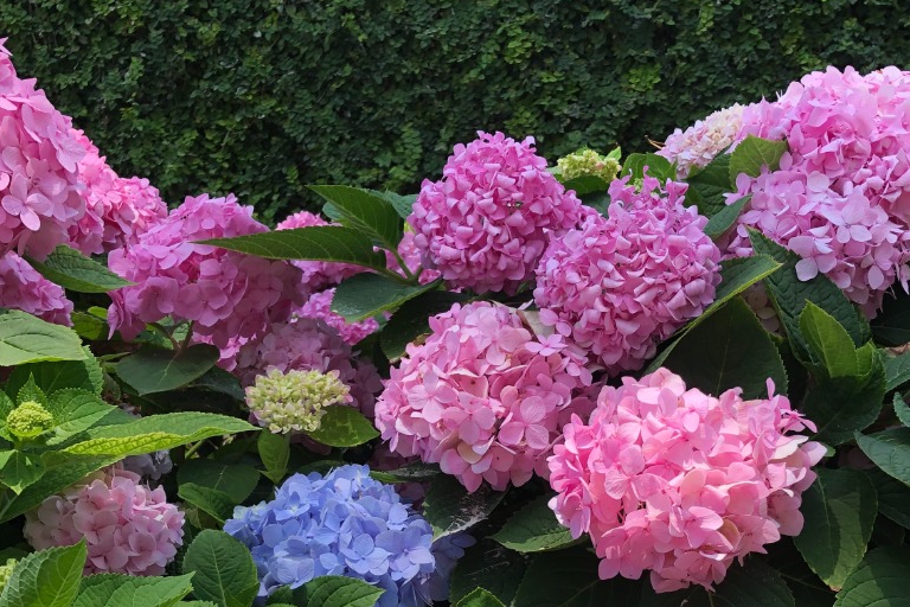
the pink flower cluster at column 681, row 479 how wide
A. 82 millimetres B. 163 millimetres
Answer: B. 163 millimetres
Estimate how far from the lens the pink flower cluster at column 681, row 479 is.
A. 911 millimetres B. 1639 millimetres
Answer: A. 911 millimetres
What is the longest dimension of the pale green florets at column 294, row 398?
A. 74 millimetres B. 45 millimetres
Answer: A. 74 millimetres
